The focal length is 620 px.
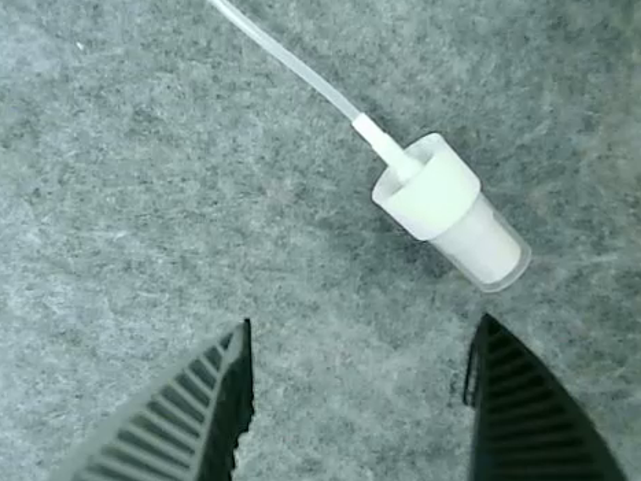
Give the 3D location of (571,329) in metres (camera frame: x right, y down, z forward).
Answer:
(0.072, 0.026, 0.176)

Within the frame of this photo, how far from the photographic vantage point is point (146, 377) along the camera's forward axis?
17.7 cm

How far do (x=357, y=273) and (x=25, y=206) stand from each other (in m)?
0.089

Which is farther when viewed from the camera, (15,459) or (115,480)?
(15,459)

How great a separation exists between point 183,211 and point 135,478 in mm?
88

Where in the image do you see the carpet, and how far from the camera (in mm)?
(52, 145), 158 mm

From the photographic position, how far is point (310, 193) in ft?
0.535

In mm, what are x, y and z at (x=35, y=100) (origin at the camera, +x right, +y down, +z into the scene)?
(-70, -34, 156)

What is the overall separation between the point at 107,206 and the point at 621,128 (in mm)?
134

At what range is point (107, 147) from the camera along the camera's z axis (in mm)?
159

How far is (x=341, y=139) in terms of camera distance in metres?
0.159

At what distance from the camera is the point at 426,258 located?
169 mm

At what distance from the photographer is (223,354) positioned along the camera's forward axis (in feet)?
0.390

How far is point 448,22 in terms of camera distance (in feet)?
0.501

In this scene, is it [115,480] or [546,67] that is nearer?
[115,480]

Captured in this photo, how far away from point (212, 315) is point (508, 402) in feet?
0.306

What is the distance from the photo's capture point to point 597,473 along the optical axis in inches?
3.42

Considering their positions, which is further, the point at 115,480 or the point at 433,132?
the point at 433,132
